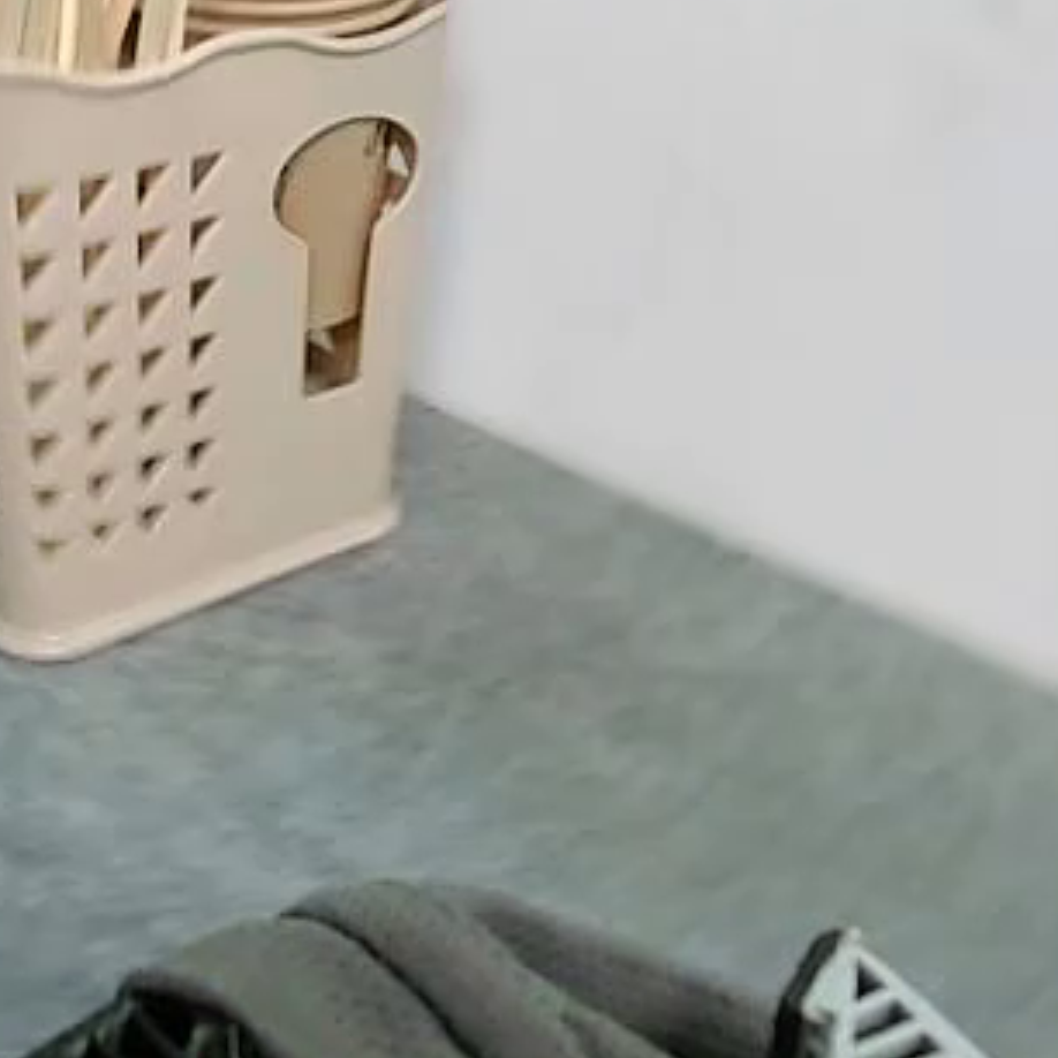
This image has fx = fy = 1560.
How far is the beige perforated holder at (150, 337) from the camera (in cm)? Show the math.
Actual span ≈ 14.9 cm
Edges: (132, 632), (142, 72)
Span in the image = √((142 - 132)² + (632 - 72)²) = 560 px
Distance from the camera = focal length · actual span / span in the image = 1560 · 14.9 / 560 = 41.5 cm
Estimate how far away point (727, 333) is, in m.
0.492
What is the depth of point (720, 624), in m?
0.480
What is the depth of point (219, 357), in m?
0.414
